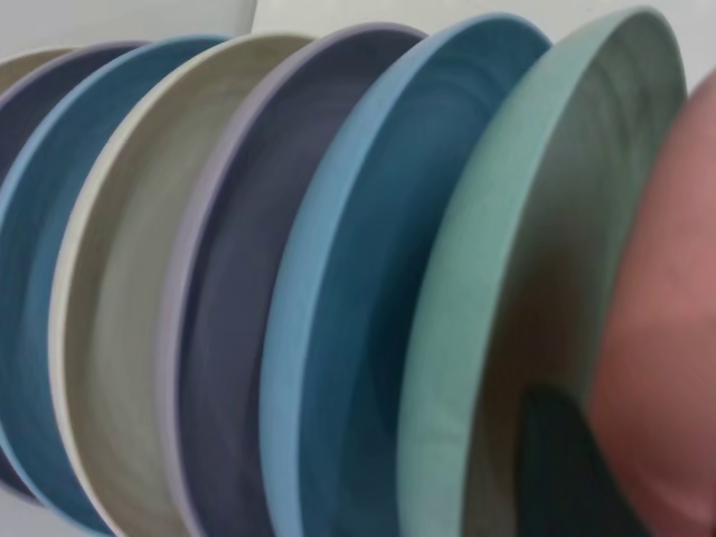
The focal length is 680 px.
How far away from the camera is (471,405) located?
3.84 inches

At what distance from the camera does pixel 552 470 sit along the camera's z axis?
3.32 inches
